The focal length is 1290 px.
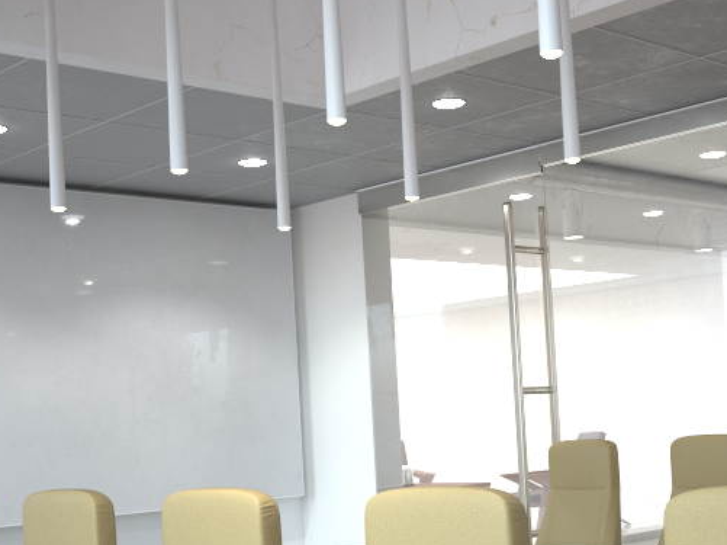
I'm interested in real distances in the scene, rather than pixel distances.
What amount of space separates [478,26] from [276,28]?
1106mm

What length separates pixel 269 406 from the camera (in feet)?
35.8

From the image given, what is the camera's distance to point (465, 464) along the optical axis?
9.79 metres

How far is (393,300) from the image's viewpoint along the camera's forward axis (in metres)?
10.5

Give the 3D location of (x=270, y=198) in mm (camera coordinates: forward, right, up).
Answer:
(10994, -776, 617)

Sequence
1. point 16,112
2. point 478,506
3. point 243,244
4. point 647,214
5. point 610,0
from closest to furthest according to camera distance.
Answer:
point 478,506 < point 610,0 < point 16,112 < point 647,214 < point 243,244

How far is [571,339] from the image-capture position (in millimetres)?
9072

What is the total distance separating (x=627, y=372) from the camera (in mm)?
8686

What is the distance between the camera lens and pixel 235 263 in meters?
10.9

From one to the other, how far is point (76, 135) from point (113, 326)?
6.65 feet

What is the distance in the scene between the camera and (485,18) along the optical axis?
22.5ft

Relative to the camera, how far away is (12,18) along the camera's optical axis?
21.2 ft

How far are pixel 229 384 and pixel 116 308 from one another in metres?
1.19

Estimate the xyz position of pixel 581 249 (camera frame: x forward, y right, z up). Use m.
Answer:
(9.04, 1.54, 0.16)

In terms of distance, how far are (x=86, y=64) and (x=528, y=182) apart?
146 inches

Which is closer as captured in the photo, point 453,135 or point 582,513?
point 582,513

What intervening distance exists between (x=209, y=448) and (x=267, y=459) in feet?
1.95

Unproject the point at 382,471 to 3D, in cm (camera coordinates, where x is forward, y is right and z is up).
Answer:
(1049, 15, -163)

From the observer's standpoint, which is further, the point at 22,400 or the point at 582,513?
the point at 22,400

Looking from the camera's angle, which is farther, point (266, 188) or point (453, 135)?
point (266, 188)

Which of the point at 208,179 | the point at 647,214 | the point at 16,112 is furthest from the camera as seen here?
the point at 208,179

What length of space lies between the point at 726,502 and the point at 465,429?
7.71 m

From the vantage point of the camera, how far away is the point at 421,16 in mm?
7213
